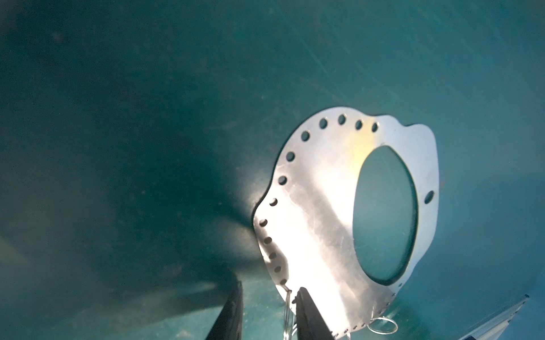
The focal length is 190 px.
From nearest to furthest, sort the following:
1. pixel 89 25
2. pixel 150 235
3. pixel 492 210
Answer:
pixel 89 25 < pixel 150 235 < pixel 492 210

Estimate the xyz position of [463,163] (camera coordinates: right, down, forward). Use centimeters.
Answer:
(12.9, -1.6, 12.6)

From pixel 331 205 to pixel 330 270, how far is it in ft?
0.14

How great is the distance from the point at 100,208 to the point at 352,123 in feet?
0.32

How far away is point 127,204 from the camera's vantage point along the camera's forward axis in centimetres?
6.2

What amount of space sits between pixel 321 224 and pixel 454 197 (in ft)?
0.38

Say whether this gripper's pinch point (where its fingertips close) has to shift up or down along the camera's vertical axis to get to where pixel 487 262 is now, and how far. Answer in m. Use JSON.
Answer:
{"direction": "down", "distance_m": 0.030}

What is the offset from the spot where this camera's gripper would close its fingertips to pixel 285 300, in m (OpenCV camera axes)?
(0.011, 0.010, 0.017)

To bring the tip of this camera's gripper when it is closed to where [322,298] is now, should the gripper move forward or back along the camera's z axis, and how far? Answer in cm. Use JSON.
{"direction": "forward", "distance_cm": 2.9}

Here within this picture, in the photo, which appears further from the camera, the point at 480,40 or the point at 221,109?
the point at 480,40

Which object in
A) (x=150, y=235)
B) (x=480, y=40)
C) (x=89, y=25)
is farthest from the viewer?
(x=480, y=40)

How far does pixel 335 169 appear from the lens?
0.291ft

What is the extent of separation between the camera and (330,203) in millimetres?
95

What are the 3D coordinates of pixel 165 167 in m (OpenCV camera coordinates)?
(-0.034, -0.006, 0.062)

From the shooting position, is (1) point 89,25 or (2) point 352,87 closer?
(1) point 89,25

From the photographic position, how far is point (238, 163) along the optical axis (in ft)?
0.23

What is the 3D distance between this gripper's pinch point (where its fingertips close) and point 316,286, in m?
0.04

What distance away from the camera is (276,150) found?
7.4 centimetres

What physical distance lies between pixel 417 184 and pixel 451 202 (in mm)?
50

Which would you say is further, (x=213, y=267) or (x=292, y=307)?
(x=292, y=307)

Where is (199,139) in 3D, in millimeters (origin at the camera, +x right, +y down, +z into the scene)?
(-23, -15, 63)

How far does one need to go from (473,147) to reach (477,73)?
0.155 feet

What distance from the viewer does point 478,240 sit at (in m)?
0.19

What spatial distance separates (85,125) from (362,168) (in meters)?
0.10

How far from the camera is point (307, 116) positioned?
7.4 cm

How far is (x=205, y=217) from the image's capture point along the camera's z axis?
0.243ft

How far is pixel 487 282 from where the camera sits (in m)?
0.26
